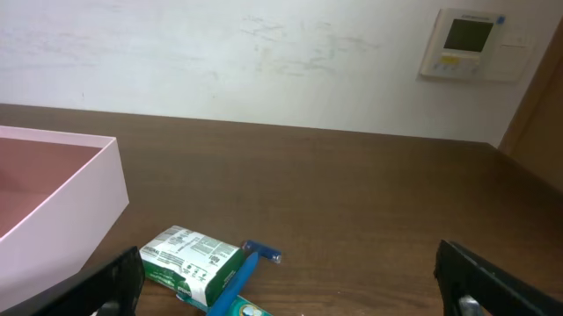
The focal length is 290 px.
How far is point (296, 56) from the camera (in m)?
0.560
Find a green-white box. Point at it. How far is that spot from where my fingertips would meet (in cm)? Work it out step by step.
Where the fingertips would meet: pixel (278, 261), depth ≈ 9.5 cm
Green-white box: pixel (192, 262), depth ≈ 24.8 cm
Ahead = object depth - fingertip depth = 24.8 - 9.5 = 15.3 cm
Right of the fingertips ≈ -7.5 cm
Down from the fingertips ≈ 5.8 cm
Total distance = √(ahead² + right² + down²) = √(15.3² + (-7.5)² + 5.8²) = 18.0 cm
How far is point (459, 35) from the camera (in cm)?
54.1
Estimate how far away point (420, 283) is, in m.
0.301
